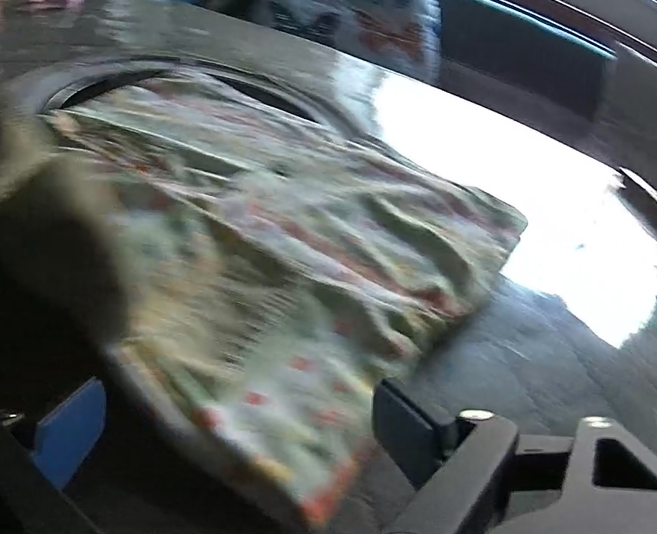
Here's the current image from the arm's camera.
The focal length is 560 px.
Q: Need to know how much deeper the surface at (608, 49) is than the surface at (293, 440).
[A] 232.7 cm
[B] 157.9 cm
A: B
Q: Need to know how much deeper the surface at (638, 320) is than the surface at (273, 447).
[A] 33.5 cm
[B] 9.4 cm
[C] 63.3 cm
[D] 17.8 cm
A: D
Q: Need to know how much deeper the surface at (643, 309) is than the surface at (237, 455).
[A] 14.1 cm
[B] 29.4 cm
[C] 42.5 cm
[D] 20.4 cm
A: D
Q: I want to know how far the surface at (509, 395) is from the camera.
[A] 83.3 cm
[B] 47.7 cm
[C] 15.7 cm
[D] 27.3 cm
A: D
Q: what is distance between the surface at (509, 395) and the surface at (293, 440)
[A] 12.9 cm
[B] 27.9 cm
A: A
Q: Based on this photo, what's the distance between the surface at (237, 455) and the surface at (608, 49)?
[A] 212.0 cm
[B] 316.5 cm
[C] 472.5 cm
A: A
